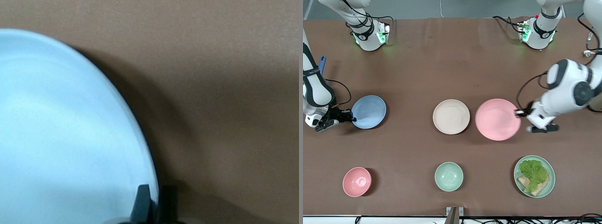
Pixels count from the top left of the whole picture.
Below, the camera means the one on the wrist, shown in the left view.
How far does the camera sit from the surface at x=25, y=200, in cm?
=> That's 21.1 cm.
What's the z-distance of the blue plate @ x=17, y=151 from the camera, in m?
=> Approximately 0.210 m.
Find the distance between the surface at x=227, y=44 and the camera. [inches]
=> Close to 5.8 in.
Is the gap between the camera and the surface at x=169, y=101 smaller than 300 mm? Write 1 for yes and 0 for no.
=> 1
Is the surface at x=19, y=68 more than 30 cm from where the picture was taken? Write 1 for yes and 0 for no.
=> 0
